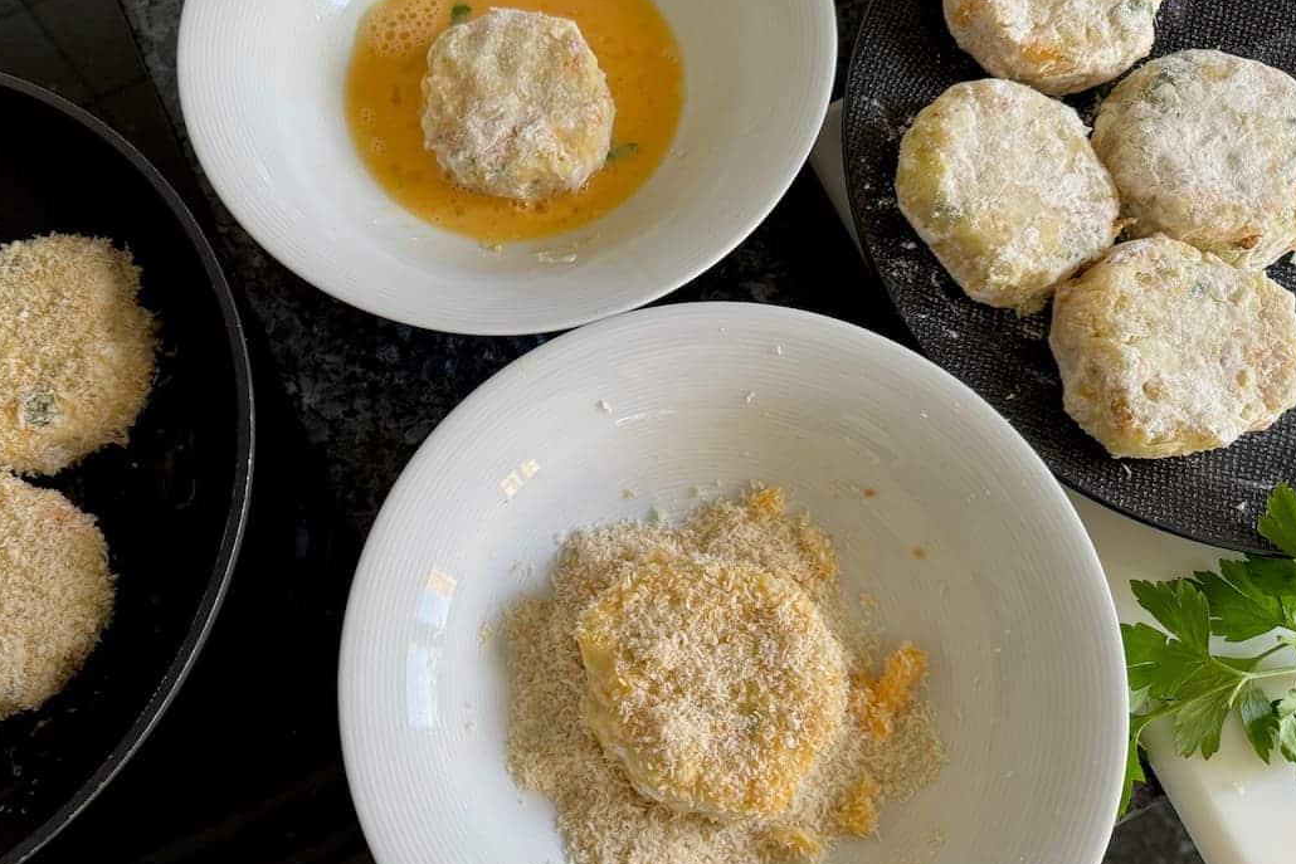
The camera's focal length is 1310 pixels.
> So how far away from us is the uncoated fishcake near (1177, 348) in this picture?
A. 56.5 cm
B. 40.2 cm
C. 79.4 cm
B
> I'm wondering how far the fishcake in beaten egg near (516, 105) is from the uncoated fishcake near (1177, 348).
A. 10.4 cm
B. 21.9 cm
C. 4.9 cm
B
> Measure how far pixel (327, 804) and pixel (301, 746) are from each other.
2.0 cm
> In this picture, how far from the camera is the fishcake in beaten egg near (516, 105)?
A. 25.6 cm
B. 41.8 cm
B
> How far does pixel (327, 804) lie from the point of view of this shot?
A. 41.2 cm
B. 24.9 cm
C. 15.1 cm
A
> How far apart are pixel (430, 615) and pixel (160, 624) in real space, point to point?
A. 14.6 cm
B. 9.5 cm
B
